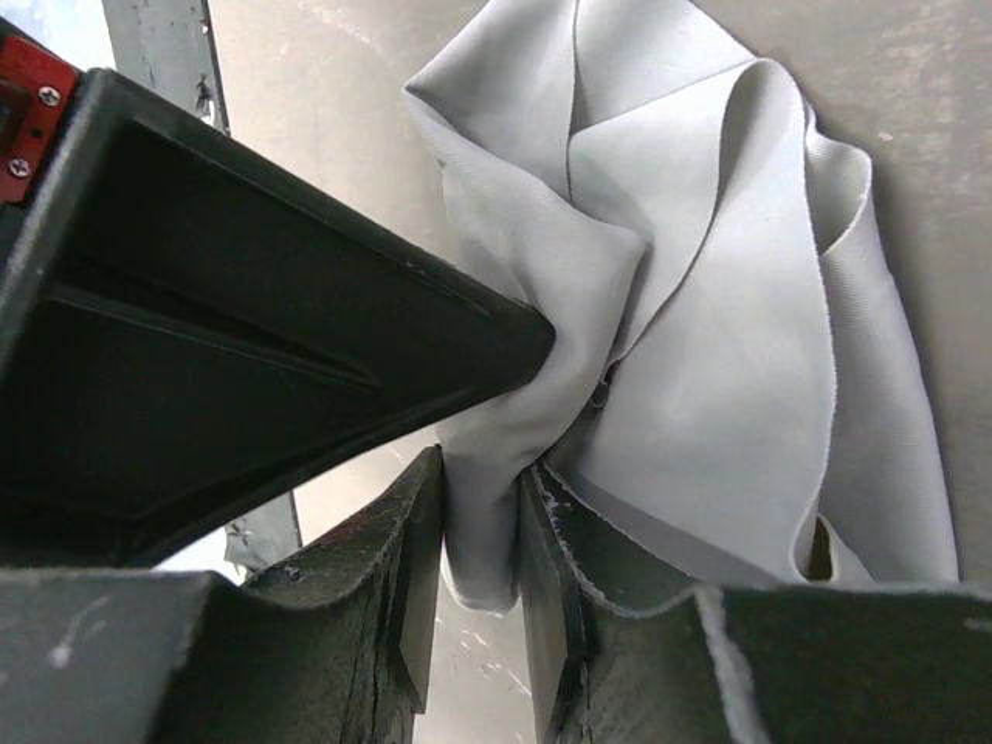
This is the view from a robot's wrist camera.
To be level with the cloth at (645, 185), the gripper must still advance 1.2 cm.
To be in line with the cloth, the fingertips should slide 3.0 cm to the right.
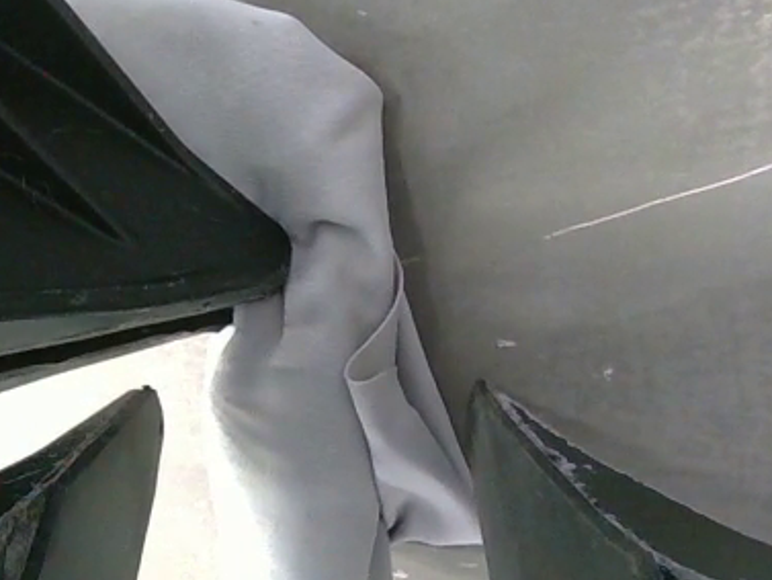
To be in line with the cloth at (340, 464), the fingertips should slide 0.4 cm to the right.
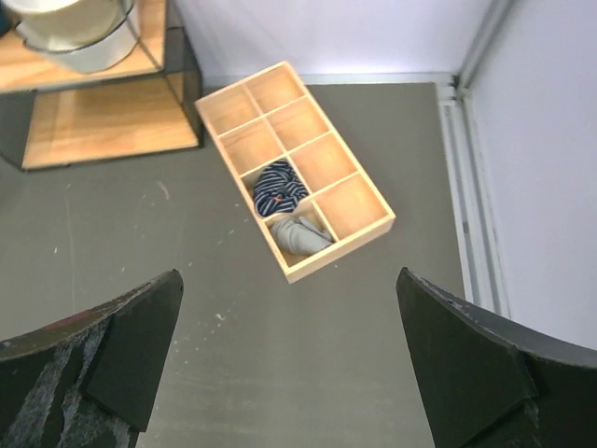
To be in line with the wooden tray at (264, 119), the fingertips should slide 4.6 cm to the left.
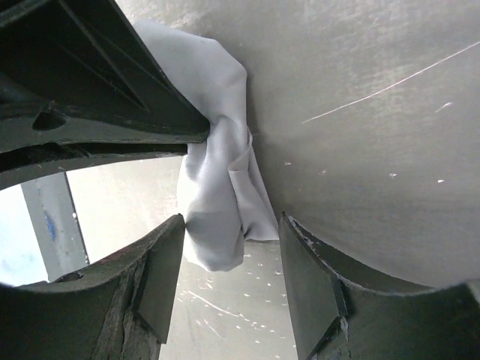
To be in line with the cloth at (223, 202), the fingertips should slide 0.4 cm to the left.
